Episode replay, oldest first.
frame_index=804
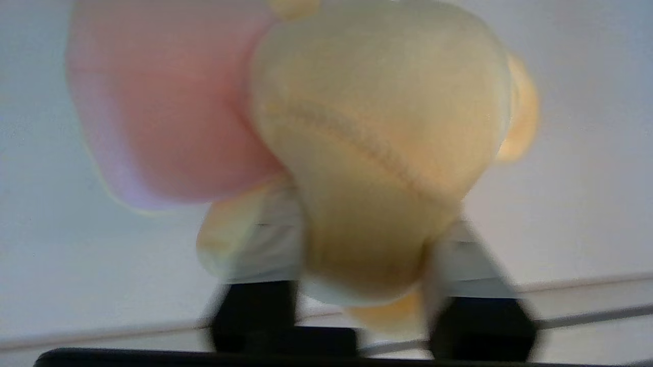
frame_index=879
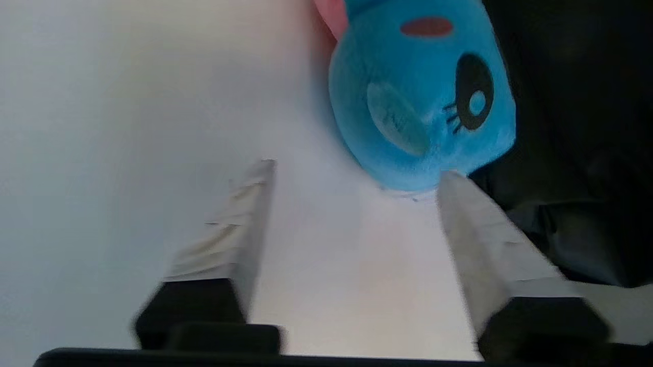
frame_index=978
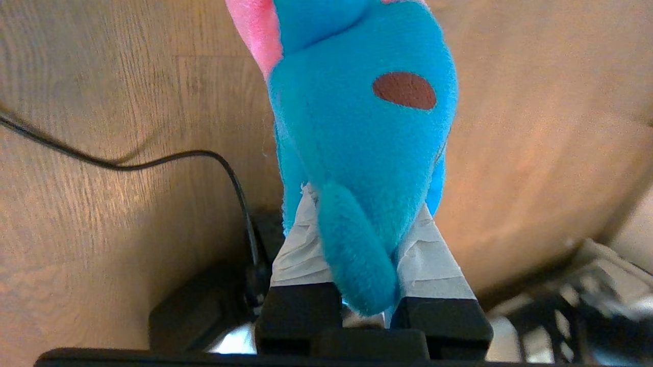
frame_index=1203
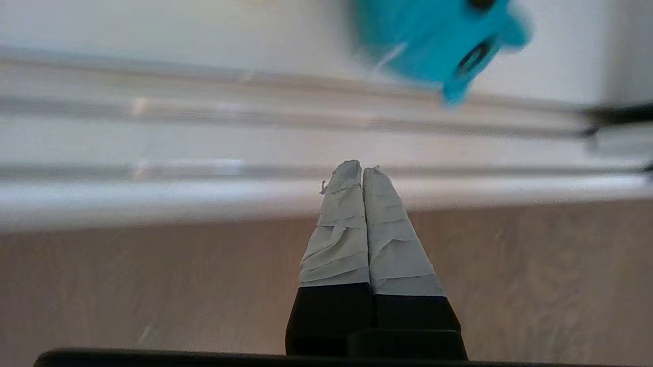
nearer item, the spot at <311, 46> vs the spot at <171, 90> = the spot at <171, 90>
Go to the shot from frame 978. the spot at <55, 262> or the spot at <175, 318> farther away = the spot at <175, 318>
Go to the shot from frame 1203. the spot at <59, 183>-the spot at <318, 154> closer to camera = the spot at <59, 183>
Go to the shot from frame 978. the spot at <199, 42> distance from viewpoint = 456 millimetres
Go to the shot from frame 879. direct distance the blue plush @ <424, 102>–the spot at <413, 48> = 26 millimetres
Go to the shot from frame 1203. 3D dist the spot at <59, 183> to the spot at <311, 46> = 197 millimetres
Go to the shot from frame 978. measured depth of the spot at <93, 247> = 507 millimetres
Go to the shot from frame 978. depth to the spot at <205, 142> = 528 millimetres
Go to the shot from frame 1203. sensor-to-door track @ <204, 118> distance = 235 millimetres
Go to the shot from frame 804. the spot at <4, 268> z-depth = 161 millimetres
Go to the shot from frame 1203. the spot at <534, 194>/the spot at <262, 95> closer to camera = the spot at <262, 95>
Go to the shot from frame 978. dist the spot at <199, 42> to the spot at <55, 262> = 388 millimetres
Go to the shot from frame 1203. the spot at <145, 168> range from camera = 220 millimetres
